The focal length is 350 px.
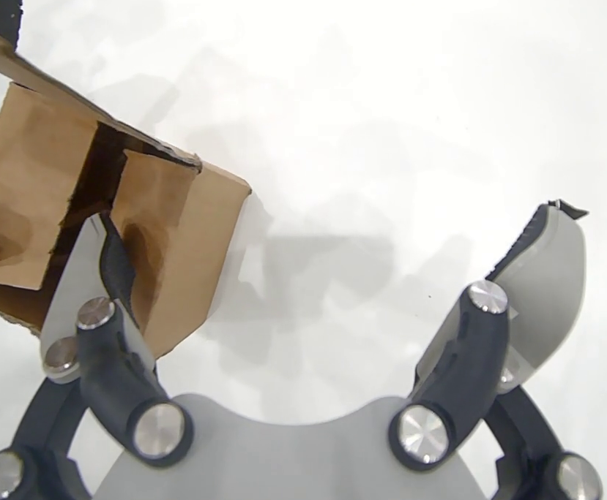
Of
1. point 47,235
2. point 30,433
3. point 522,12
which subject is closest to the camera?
point 30,433

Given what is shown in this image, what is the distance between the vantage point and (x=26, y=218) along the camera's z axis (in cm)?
12.4

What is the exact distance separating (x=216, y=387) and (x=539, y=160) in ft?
0.69

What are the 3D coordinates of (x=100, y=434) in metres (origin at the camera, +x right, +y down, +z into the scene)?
(-0.117, 0.106, 0.214)

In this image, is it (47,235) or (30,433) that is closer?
(30,433)

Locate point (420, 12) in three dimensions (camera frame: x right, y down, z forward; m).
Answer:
(0.065, -0.132, 0.174)

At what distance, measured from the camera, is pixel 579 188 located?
0.566 ft

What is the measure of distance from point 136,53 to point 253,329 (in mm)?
177

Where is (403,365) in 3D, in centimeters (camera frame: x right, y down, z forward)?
(5.0, 5.9, 19.0)

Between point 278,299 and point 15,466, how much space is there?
0.440 feet

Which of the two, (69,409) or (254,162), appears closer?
(69,409)

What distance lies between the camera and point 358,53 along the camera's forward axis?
0.18 meters

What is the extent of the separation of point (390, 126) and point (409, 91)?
22 millimetres

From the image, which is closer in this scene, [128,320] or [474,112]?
[128,320]

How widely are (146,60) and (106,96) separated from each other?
0.03m

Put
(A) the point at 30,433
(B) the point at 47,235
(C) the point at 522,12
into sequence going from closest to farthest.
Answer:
(A) the point at 30,433 < (B) the point at 47,235 < (C) the point at 522,12

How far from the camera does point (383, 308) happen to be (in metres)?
0.19

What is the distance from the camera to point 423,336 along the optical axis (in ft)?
0.62

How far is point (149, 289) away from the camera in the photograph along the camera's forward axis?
0.437 ft

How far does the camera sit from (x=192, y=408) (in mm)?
66

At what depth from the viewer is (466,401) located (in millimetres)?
70

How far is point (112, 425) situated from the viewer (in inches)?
2.65

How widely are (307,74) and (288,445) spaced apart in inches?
7.02
